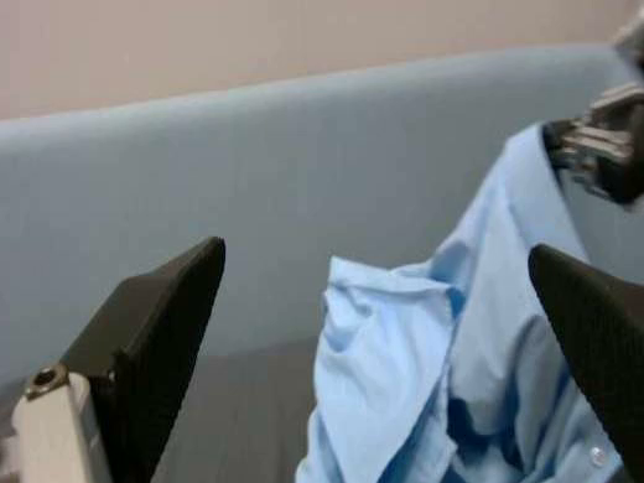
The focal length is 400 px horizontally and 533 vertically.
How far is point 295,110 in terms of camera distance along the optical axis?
0.75m

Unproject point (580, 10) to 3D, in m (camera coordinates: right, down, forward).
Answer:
(0.572, -0.384, 0.865)

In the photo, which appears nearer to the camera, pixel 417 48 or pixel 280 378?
pixel 280 378

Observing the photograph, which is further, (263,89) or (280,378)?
(263,89)

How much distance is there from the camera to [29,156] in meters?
0.74

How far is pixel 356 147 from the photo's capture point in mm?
756

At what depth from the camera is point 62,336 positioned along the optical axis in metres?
0.78

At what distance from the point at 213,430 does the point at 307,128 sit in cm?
42.6

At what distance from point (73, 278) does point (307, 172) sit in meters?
0.46

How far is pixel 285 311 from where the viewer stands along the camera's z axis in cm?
78.5

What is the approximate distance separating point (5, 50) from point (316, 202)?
650 mm

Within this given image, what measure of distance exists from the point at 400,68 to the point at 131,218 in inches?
21.57

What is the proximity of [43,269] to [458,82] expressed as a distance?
81.7 cm

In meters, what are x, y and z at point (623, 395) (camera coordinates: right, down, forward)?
(0.070, 0.027, 0.089)

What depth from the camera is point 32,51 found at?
82.5cm

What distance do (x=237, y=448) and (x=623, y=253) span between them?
29.50 inches

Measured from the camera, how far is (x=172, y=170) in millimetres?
753

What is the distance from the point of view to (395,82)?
753 millimetres

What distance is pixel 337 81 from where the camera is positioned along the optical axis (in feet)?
2.50

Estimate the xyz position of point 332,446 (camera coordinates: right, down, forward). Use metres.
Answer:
(0.010, 0.151, 0.387)
